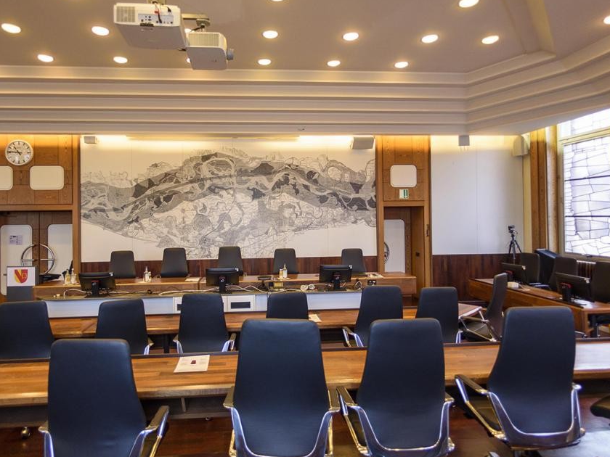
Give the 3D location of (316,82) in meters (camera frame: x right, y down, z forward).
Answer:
(0.14, -2.15, 6.12)

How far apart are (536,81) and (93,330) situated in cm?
632

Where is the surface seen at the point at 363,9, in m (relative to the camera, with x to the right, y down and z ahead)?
(0.59, -2.27, 4.32)

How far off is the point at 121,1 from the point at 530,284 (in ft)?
22.3

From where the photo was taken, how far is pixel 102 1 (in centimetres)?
393

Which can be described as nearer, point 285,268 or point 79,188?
point 285,268

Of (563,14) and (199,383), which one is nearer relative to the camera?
(199,383)

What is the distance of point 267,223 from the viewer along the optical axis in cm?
811

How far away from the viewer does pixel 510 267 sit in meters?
6.44

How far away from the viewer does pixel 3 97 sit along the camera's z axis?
583cm

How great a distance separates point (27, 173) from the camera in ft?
23.8

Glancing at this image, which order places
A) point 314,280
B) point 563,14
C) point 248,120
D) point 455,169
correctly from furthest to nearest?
1. point 455,169
2. point 248,120
3. point 314,280
4. point 563,14

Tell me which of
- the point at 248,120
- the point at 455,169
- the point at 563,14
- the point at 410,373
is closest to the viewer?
the point at 410,373

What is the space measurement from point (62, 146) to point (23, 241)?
213 centimetres

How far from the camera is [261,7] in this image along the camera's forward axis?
4.19 metres

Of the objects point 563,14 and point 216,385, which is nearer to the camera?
point 216,385

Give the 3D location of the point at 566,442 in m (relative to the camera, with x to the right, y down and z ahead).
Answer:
(1.30, 1.07, 2.15)

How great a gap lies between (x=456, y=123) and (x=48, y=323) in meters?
6.74

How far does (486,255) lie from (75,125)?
8.05 meters

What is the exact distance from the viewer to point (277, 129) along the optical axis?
277 inches

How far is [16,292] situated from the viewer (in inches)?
221

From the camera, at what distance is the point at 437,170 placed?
334 inches

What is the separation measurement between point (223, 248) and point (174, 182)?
6.54 ft
